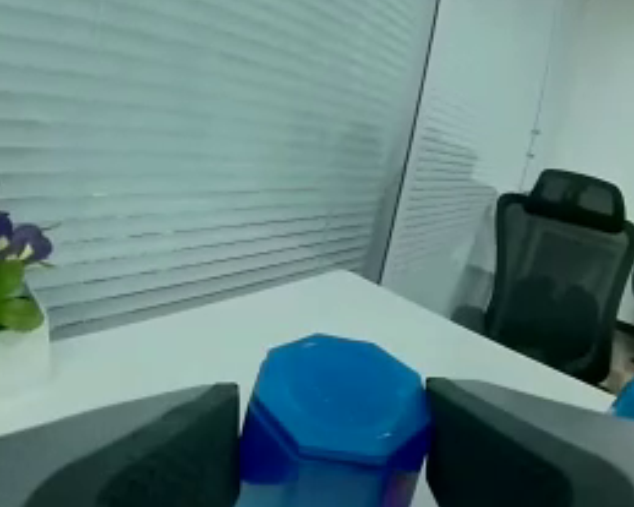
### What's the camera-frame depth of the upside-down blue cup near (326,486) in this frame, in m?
0.08 m.

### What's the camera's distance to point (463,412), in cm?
8 cm.

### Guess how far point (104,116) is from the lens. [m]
0.30 m.

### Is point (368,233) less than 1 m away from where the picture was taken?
Yes.

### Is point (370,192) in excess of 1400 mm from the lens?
No.

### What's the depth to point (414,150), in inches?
26 in.

